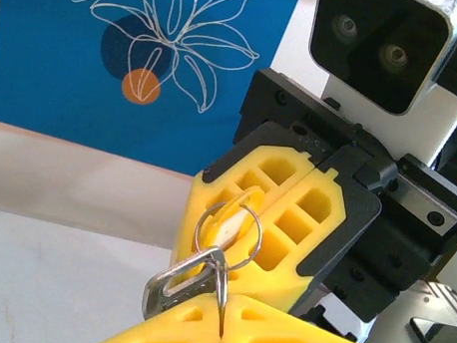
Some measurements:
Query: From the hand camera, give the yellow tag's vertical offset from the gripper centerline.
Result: Should be 0.3 cm up.
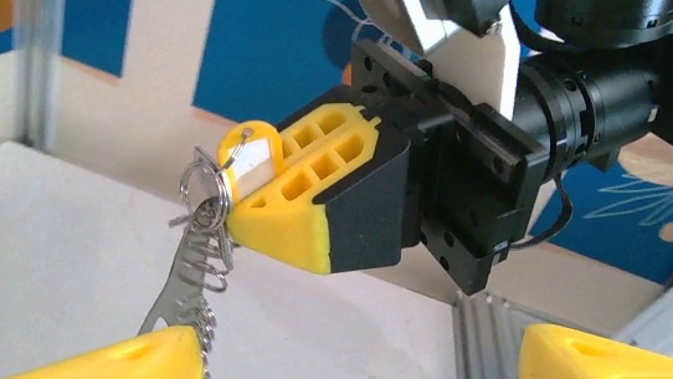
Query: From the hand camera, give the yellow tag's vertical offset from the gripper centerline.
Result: Should be 1.0 cm up.
